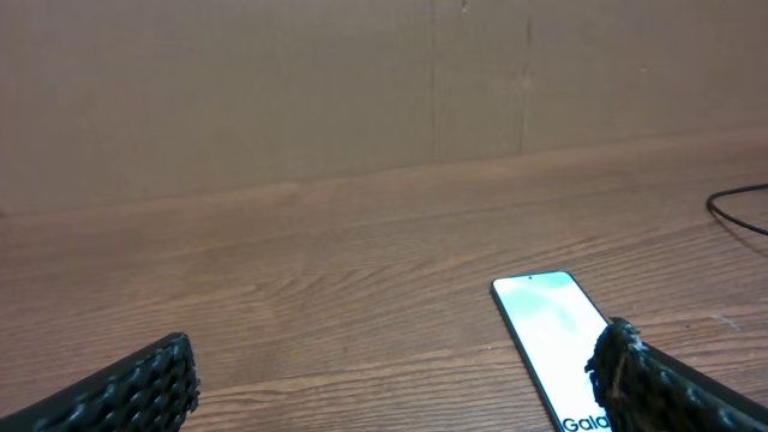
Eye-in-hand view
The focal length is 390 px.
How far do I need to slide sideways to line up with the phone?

137 millimeters right.

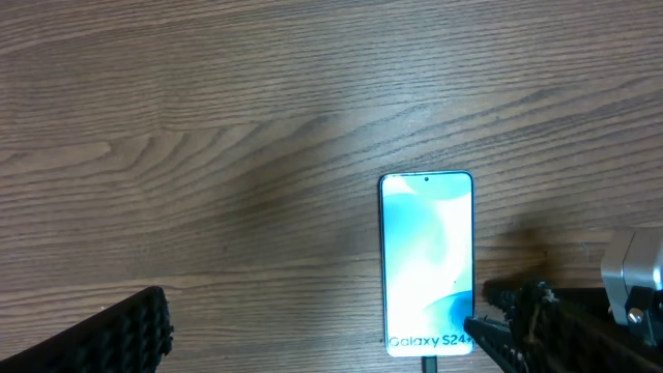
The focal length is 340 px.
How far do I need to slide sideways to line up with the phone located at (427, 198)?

77 millimeters right.

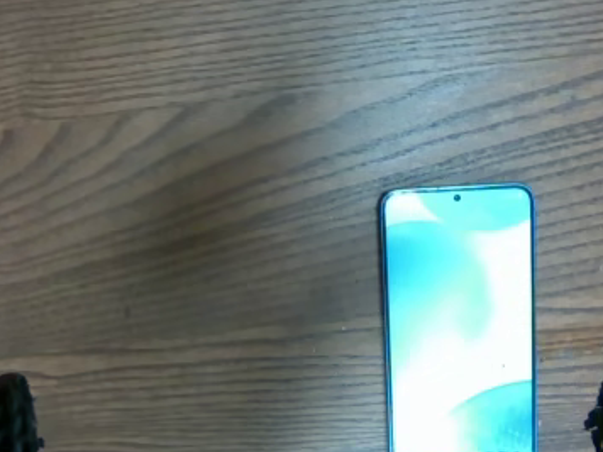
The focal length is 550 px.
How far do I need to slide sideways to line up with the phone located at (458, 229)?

77 millimeters right.

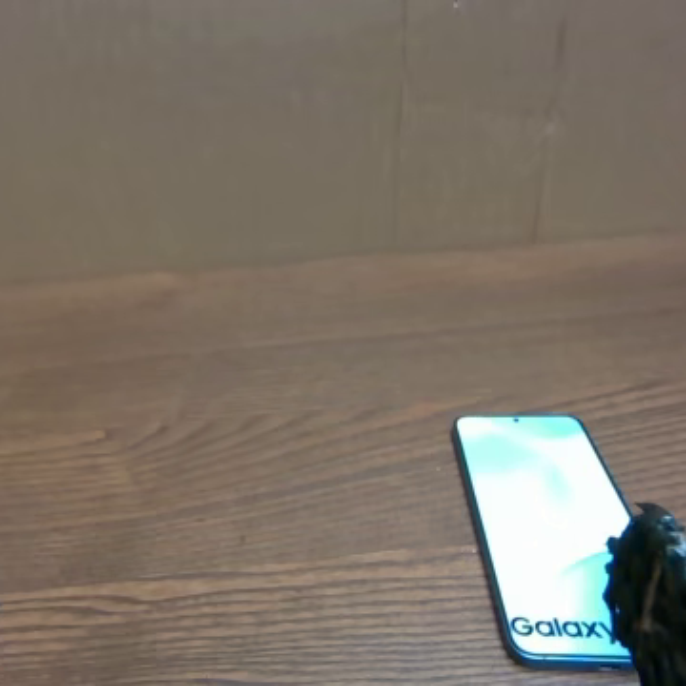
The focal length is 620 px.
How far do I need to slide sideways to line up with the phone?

136 millimeters right.

